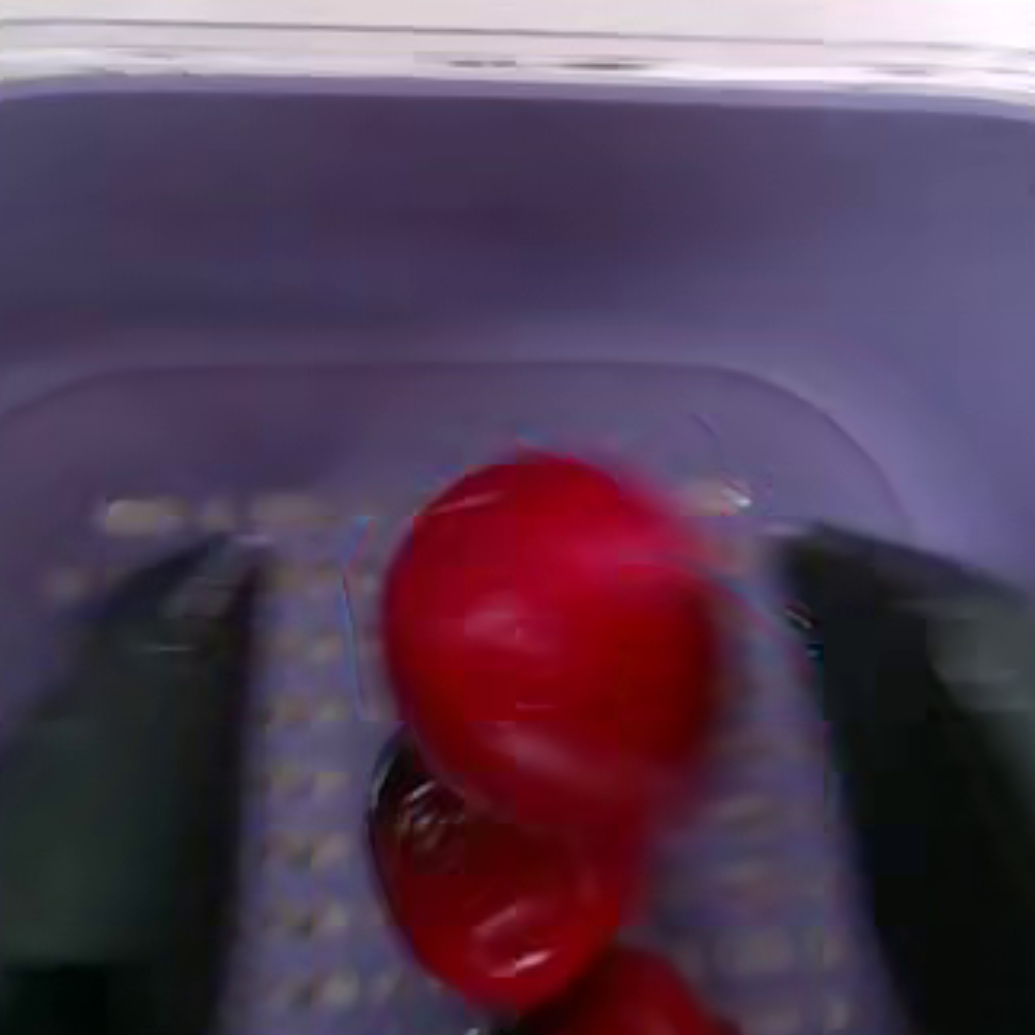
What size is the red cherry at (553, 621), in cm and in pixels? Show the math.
Real size ~ 2.9 cm
Opposite edges: (544, 824), (561, 459)
Size in the image = sqrt((561 - 544)**2 + (824 - 459)**2) = 365 px
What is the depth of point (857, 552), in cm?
9.0
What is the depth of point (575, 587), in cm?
9.1
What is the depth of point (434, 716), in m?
0.093
